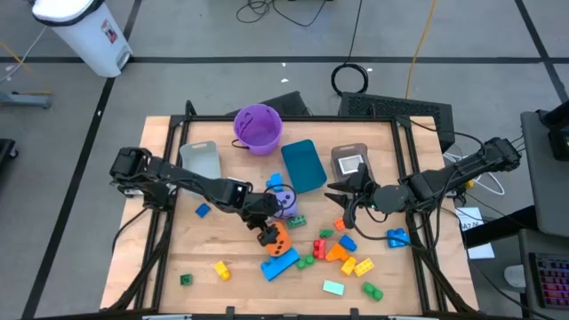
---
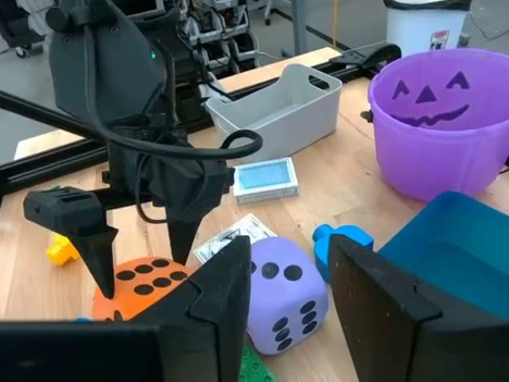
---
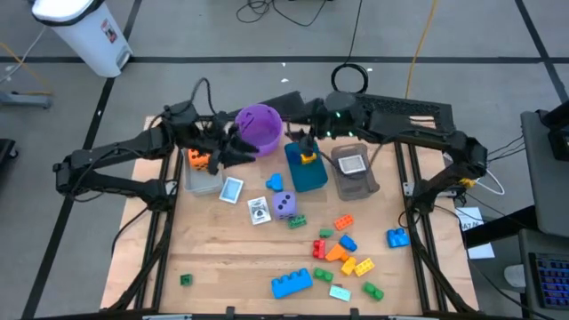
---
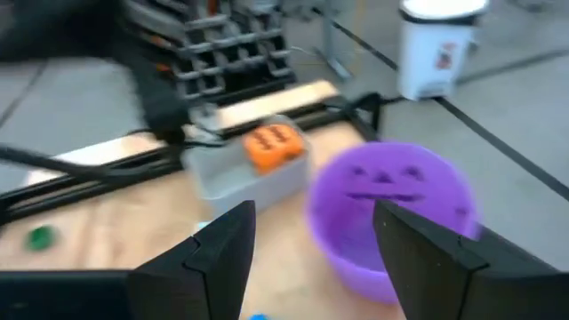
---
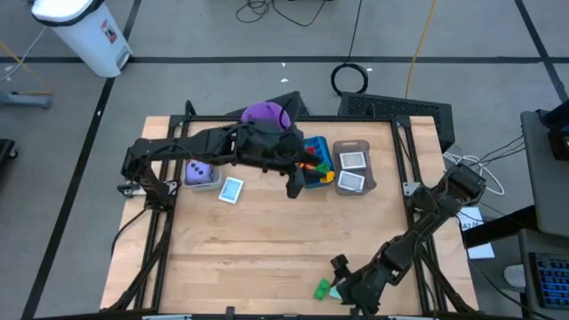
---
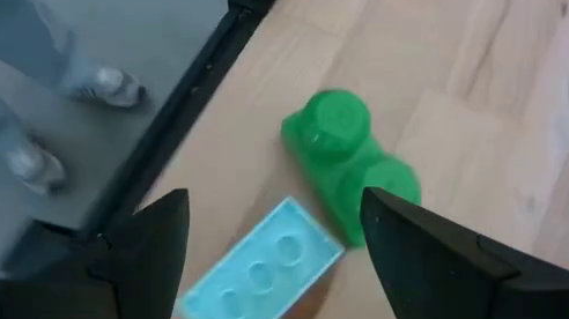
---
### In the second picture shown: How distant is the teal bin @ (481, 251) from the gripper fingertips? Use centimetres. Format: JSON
{"value_cm": 36}

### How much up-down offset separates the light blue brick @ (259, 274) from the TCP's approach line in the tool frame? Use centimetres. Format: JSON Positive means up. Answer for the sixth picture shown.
{"up_cm": -5}

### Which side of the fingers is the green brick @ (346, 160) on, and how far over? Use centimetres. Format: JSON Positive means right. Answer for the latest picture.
{"right_cm": 3}

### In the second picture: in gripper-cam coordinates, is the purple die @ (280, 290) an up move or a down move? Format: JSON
{"value": "down"}

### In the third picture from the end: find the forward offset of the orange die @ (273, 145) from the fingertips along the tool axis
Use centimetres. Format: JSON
{"value_cm": 36}

